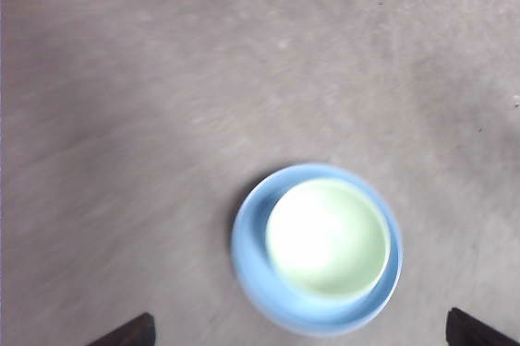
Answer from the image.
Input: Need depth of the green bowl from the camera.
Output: about 50.6cm
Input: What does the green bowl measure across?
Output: about 13.6cm
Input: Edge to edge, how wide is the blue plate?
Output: about 19.9cm
